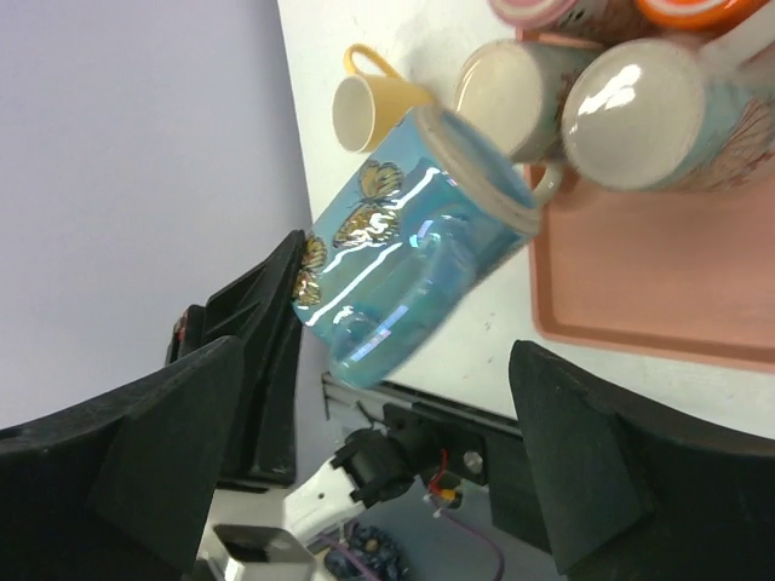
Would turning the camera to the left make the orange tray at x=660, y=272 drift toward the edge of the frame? yes
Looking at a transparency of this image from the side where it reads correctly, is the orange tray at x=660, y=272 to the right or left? right
